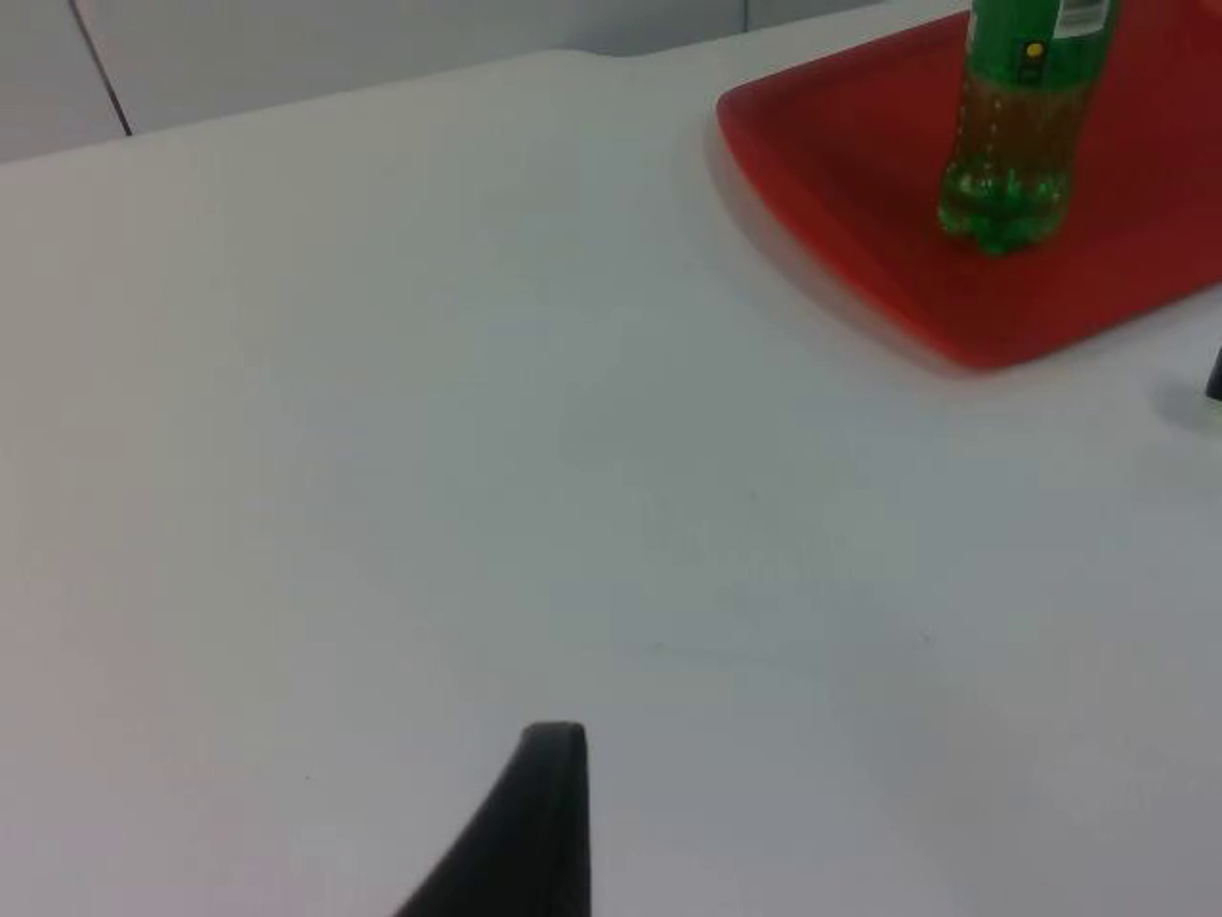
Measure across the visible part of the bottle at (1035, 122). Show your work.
Real size ~ 5.3 cm
Edges: (960, 108), (1078, 131)
Size in the image = sqrt((1078 - 960)**2 + (131 - 108)**2) = 120 px
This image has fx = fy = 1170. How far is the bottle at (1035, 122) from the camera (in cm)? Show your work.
Distance from the camera = focal length * real size / size in the image = 1170 * 5.3 / 120 = 51.7 cm
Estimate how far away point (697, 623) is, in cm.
46.0
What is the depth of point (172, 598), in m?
0.482
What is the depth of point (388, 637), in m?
0.464
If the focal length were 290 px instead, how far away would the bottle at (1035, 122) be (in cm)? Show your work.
Distance from the camera = focal length * real size / size in the image = 290 * 5.3 / 120 = 12.8 cm
